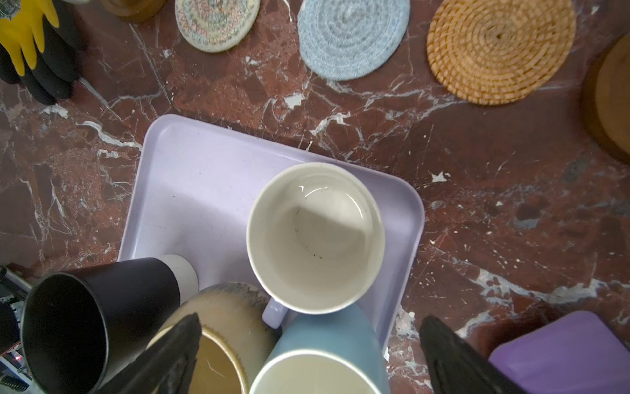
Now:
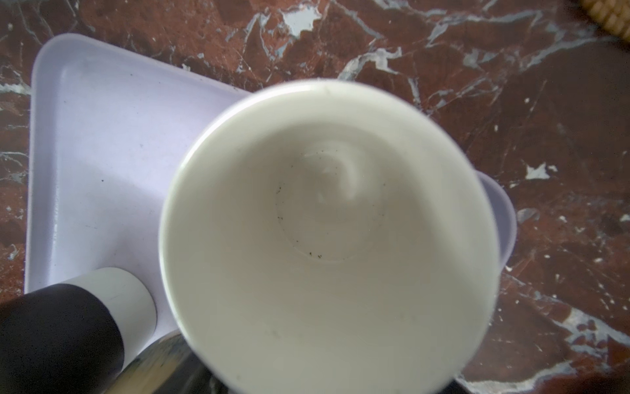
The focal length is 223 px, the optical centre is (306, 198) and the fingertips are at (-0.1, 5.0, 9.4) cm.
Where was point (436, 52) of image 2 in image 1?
[369, 113]
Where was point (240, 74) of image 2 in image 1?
[260, 130]
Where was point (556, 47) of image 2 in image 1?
[435, 107]
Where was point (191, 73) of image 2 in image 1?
[233, 131]
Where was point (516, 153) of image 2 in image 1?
[424, 166]
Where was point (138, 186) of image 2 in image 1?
[195, 198]
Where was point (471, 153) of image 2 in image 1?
[397, 168]
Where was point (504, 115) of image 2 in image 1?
[413, 145]
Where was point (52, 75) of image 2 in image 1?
[155, 136]
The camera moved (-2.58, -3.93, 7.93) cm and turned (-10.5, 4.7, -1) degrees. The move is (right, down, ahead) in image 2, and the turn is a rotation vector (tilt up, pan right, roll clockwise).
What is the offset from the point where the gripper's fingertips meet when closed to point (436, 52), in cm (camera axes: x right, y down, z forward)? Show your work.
Match in image 1: (369, 113)
Lens distortion: small
With the camera's turn undone = (369, 113) rotated by (10.5, -4.7, 1) degrees = (356, 66)
Shift in x = 356 - 436 = -80 px
Pixels from centre = 356 - 306 = 50 px
Depth = (focal length · move right - pixels from centre · move ahead) / shift = (223 · (-2.58) - 50 · 7.93) / (-80) = (-575.34 - 396.5) / (-80) = -971.84 / (-80) = 12.1 cm
Right of the camera ≈ 7.1 cm
Down from the camera ≈ -7.5 cm
Offset = (right, down, depth) - fingertips = (7.1, -7.5, 12.1) - (-0.1, 5.0, 9.4) = (7.2, -12.5, 2.7) cm
Between the fingers? no
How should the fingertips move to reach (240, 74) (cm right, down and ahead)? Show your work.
Match in image 1: (260, 130)
Lens distortion: small
With the camera's turn undone = (260, 130) rotated by (10.5, -4.7, 1) degrees = (238, 79)
Shift in y = 79 - 74 = 5 px, too small to triangulate
Depth ≈ 14.0 cm
Right of the camera ≈ -4.2 cm
Down from the camera ≈ -7.3 cm
Offset = (right, down, depth) - fingertips = (-4.2, -7.3, 14.0) - (-0.1, 5.0, 9.4) = (-4.1, -12.3, 4.6) cm
Between the fingers? no
